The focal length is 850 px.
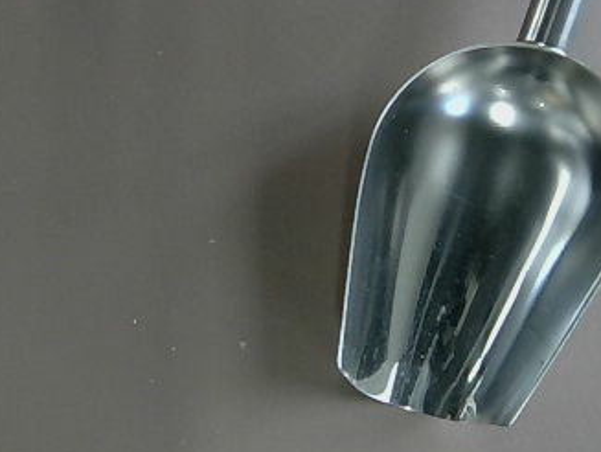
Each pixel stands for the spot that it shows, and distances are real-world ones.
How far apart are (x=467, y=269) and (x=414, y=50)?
0.090m

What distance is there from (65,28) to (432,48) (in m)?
0.148

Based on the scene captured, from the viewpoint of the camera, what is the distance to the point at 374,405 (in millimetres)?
347

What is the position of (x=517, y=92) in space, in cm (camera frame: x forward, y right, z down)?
(31.0, 8.0, -4.9)

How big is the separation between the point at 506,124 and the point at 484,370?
0.307ft

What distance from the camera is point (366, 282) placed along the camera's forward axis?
1.055ft

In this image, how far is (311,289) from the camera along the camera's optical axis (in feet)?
1.128

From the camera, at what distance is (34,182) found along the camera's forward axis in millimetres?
340

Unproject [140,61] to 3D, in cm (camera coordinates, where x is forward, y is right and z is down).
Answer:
(33.8, -6.4, -6.6)

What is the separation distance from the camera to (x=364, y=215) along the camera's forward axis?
0.309 meters

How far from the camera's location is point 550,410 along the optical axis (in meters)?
0.348

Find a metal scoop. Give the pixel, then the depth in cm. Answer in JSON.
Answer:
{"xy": [497, 248], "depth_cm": 32.3}

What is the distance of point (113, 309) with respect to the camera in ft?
1.127

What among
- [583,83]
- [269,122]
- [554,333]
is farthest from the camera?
[269,122]

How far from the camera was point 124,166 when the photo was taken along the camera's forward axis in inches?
13.40

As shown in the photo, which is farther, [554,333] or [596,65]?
[596,65]

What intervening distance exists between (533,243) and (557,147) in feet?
0.122

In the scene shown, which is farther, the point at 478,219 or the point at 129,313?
the point at 129,313
